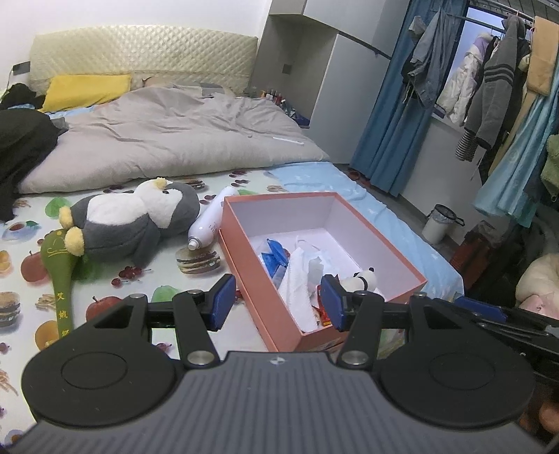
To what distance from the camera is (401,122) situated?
2.06m

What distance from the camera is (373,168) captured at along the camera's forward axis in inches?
97.05

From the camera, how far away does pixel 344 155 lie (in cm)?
255.6

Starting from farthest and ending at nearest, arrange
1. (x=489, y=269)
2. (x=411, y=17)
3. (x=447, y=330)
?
(x=411, y=17) > (x=489, y=269) > (x=447, y=330)

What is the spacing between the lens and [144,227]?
1.553ft

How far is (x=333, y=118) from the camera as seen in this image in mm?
2160

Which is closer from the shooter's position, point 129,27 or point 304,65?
point 129,27

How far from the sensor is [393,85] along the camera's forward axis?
2.07 meters

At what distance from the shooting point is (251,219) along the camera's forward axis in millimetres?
603

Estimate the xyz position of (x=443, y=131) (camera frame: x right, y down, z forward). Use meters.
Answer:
(1.491, -0.795, 1.927)

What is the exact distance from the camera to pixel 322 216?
70.9 cm

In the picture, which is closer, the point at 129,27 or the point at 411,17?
the point at 129,27

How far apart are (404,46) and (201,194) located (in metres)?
2.35

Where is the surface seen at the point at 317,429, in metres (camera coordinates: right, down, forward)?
(0.007, 0.040, 0.038)

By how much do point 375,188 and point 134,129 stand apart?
227.0 centimetres

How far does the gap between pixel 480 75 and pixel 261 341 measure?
1.83 meters

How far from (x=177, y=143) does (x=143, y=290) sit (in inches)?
20.04

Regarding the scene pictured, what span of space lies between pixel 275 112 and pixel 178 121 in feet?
2.09

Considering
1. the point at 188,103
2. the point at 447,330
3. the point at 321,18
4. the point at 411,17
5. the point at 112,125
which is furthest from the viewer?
the point at 411,17

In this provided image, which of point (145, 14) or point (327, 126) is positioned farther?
point (327, 126)

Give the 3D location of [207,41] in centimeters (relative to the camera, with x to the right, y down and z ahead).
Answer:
(-53.6, -134.7, 158.8)

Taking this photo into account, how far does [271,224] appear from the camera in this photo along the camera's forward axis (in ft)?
2.11

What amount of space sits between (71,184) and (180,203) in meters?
0.38
